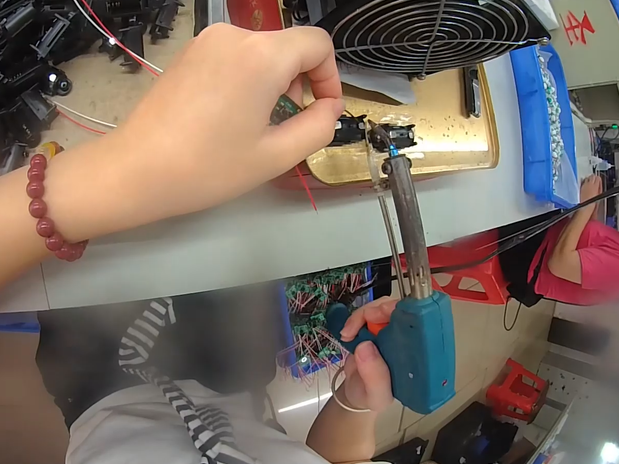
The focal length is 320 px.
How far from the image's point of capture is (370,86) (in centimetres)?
18.9

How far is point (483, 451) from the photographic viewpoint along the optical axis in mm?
1944

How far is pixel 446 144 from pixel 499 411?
123.13 inches

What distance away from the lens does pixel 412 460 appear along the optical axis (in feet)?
5.372

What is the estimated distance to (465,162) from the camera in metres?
0.256

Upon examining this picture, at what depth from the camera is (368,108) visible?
0.198 metres

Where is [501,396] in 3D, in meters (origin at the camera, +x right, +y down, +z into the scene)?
(1.800, 1.461, 2.202)

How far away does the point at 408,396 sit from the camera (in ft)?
0.610

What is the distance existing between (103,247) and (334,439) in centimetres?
30.7

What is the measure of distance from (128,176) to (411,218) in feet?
0.454

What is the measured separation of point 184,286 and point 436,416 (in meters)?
2.336

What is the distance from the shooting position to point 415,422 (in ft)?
5.624

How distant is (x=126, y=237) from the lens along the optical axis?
0.609 ft

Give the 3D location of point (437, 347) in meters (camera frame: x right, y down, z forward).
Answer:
(0.076, 0.066, 0.166)

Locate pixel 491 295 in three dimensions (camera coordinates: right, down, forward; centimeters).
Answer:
(72.1, 24.5, 107.8)

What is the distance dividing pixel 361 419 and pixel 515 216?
0.374 m

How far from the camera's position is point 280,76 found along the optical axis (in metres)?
0.107
